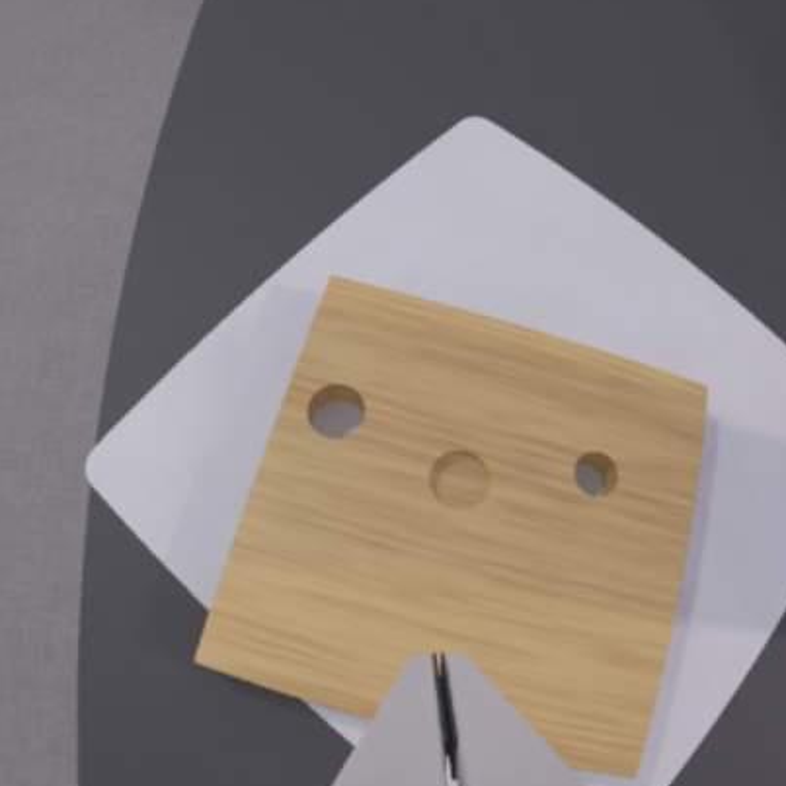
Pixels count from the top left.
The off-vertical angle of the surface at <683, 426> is 90°.
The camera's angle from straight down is 22°.
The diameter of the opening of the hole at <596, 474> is 2 cm.
